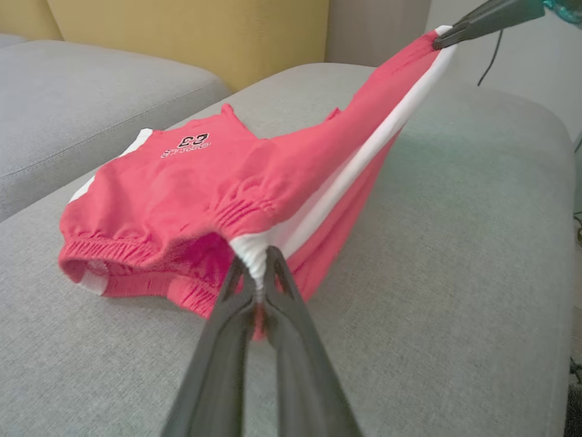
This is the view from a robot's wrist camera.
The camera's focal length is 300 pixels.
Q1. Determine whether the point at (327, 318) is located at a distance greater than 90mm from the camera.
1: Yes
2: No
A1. 1

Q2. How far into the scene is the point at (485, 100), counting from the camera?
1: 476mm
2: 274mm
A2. 1

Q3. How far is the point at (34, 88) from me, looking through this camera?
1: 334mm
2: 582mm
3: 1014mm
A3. 2

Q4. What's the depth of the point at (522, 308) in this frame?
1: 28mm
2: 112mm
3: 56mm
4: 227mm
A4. 4

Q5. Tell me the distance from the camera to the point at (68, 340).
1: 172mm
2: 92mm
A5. 1

